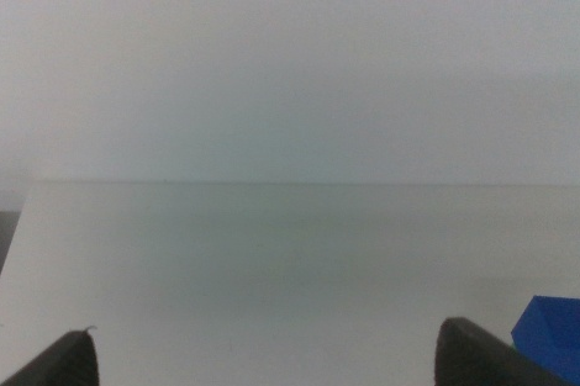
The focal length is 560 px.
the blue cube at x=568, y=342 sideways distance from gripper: right by 9.2 in
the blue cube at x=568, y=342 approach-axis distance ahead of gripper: 9.9 in
